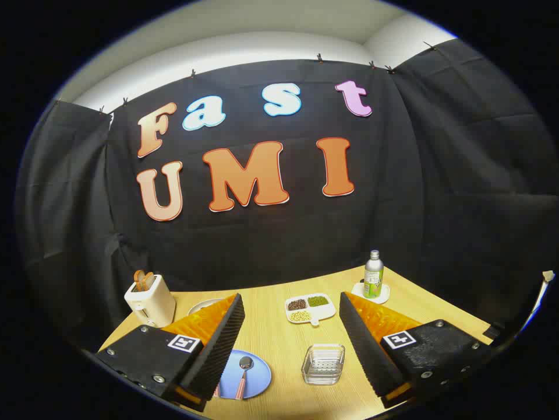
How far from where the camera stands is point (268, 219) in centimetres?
81.0

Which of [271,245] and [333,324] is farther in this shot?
[271,245]

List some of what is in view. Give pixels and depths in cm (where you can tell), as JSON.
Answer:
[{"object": "white coaster", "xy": [384, 296], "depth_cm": 47.9}, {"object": "round blue plate", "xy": [257, 376]}, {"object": "light wooden table", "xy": [274, 338], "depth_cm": 40.5}]

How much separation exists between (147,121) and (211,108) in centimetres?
38.4

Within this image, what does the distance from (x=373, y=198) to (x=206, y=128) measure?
855 millimetres

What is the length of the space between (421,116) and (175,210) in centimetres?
134.9

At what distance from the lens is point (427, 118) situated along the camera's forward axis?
64.4 centimetres

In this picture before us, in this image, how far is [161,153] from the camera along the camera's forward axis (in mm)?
747

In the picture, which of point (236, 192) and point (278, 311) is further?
point (236, 192)

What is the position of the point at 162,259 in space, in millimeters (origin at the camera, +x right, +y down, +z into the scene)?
(-608, 281, 822)

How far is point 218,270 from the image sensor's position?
831 millimetres

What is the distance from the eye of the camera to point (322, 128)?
0.769 meters

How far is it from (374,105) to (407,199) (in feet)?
1.934

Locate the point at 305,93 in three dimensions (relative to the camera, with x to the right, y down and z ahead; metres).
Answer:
(0.115, -0.642, 0.741)

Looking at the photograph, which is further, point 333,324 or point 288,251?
point 288,251

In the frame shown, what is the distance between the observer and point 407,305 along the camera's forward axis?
401 mm

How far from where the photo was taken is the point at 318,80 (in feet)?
2.407

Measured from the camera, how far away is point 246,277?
0.838 meters
